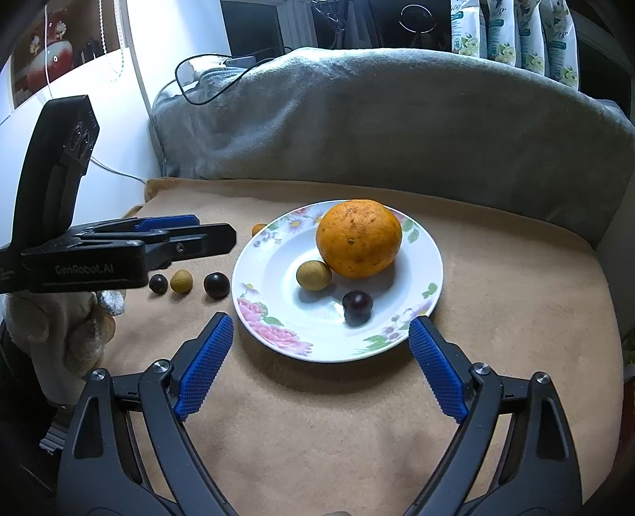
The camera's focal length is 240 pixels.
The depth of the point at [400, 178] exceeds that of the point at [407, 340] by 104 millimetres.
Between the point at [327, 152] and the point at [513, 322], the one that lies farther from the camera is the point at [327, 152].
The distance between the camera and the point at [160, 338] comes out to 196 millimetres.
